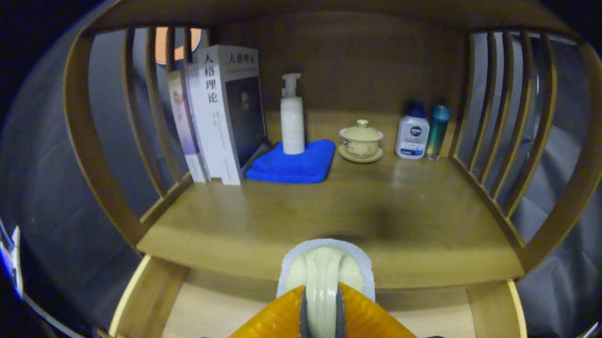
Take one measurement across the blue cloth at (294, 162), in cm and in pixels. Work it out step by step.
Actual size ≈ 14.1 cm
Edges: (252, 165), (331, 160)
Size in the image = √((331 − 252)² + (165 − 160)²) = 79 px
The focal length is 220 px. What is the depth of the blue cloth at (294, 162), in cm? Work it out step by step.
Depth = focal length × actual size ÷ size in the image = 220 × 14.1 ÷ 79 = 39.3 cm
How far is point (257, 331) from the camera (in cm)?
8.0
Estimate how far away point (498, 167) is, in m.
0.27
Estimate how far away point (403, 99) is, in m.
0.39
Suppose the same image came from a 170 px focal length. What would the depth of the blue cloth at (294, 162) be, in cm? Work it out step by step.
Depth = focal length × actual size ÷ size in the image = 170 × 14.1 ÷ 79 = 30.3 cm
